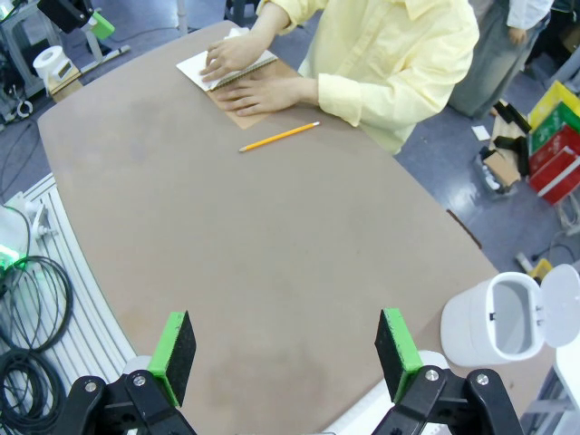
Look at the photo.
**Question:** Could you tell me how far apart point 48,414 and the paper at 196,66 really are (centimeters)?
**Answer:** 87 cm

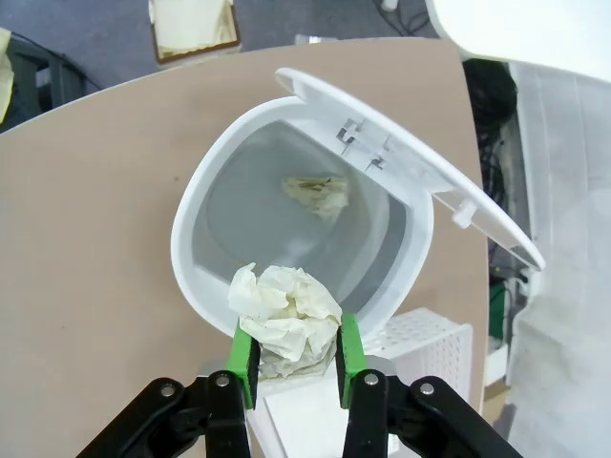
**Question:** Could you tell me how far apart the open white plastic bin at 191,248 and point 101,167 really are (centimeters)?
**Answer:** 17 cm

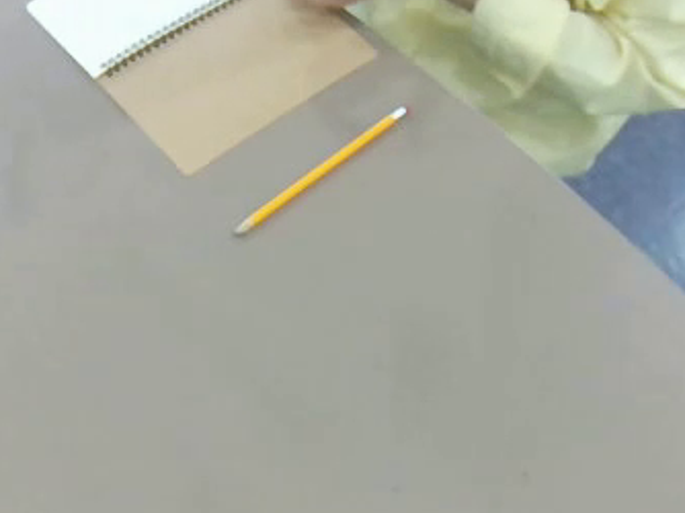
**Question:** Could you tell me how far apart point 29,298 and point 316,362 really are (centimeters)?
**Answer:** 22 cm

